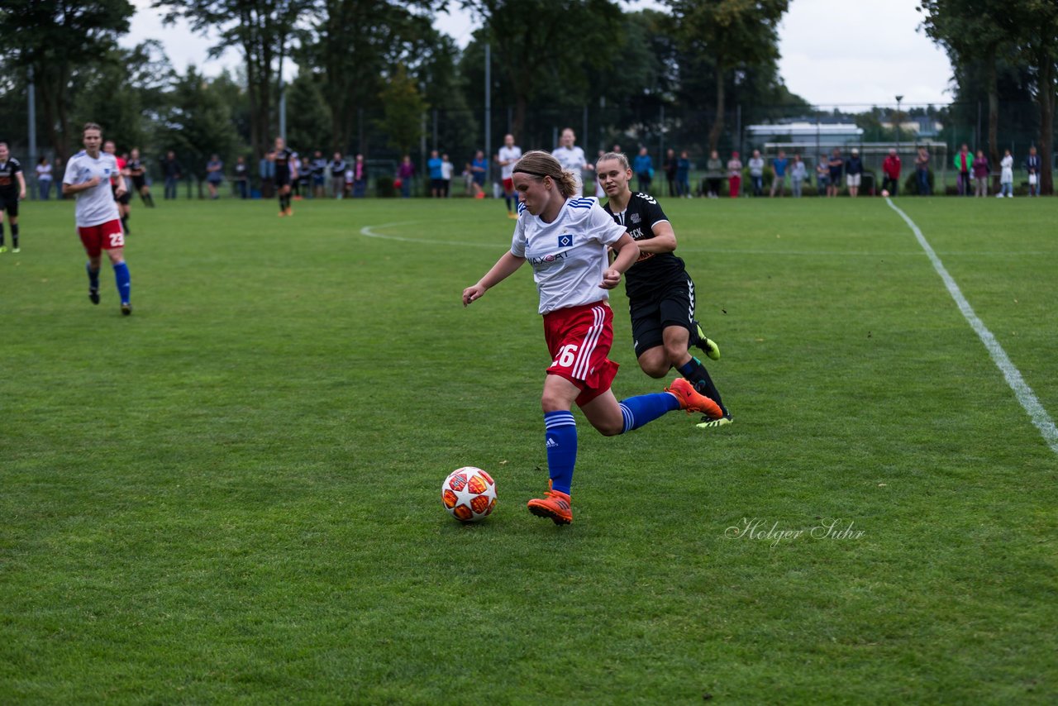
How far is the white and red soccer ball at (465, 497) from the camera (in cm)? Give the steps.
Edge pixels: (440, 495), (497, 495)
True span ≈ 26.9 cm
Apparent span = 497 − 440 = 57 px
Focal length ≈ 1210 px
Distance = focal length × true span ÷ apparent span = 1210 × 26.9 ÷ 57 = 571.0 cm
